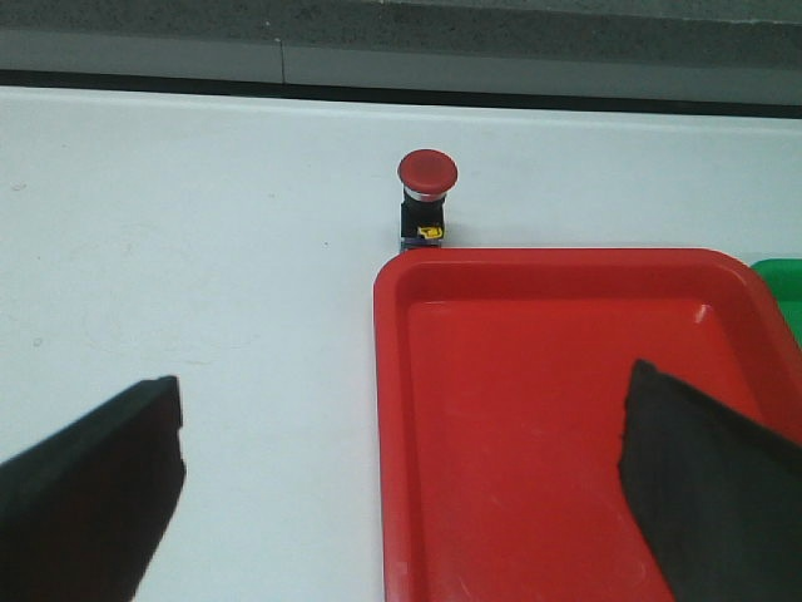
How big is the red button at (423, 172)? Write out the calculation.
True size ≈ 3.7 cm
Opposite edges: (399, 172), (456, 172)
Size in pixels = 456 − 399 = 57 px
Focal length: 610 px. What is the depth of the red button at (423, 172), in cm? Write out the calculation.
Depth = focal length × true size ÷ size in pixels = 610 × 3.7 ÷ 57 = 39.6 cm
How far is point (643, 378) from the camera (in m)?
0.098
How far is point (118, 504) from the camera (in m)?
0.083
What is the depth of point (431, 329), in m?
0.407
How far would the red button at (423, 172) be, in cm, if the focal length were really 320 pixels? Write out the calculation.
Depth = focal length × true size ÷ size in pixels = 320 × 3.7 ÷ 57 = 20.8 cm
